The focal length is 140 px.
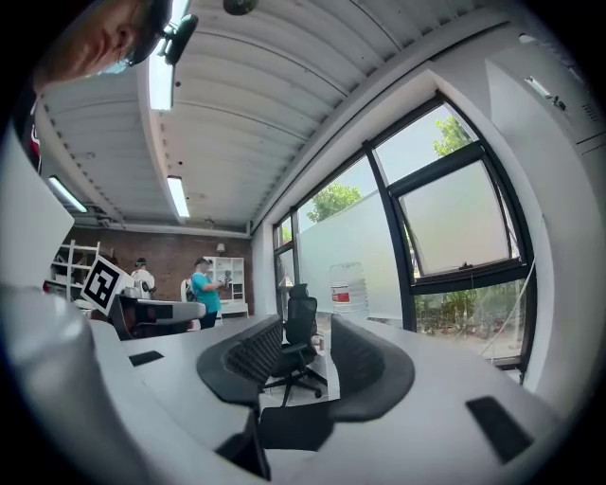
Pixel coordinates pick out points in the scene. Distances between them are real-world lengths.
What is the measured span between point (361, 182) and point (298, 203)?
144.0 centimetres

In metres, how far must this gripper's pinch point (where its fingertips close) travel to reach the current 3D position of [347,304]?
0.88

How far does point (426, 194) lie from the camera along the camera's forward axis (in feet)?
3.38

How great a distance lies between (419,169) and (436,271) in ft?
3.01

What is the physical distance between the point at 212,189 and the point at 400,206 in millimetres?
3148

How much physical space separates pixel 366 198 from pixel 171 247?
15.643 ft

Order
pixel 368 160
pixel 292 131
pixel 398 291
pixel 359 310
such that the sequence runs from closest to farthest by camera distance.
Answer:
pixel 359 310 < pixel 398 291 < pixel 368 160 < pixel 292 131

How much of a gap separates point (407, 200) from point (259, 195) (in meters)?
2.76

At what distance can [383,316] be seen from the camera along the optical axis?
4.261 ft

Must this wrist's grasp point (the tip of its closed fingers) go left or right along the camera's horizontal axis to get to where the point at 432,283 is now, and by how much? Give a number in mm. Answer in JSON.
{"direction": "right", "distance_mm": 988}

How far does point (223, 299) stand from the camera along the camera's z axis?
3.54m

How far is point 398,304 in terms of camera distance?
1183 millimetres

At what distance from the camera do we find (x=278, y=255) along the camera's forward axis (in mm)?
3533

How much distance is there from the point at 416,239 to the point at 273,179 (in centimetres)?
244.3

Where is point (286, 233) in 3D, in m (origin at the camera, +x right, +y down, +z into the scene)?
(-0.433, -0.251, 3.351)

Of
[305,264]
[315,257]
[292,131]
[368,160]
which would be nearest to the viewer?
[368,160]

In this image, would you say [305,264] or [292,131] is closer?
[292,131]

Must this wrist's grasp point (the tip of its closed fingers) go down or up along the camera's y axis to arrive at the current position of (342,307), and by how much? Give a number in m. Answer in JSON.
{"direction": "down", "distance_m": 0.370}

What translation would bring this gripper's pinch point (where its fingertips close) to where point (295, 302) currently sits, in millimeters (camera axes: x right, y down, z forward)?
(-99, 643, 1528)

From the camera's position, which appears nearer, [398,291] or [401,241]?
[401,241]

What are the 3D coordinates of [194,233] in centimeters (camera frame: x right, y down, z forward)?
(-310.7, -30.1, 346.3)

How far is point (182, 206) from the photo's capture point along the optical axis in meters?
2.20

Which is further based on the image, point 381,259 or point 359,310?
point 381,259

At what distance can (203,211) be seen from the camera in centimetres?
320.6

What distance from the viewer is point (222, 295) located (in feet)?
11.65

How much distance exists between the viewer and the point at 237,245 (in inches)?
163.44

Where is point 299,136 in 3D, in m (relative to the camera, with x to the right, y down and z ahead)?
(-0.070, -1.467, 1.694)
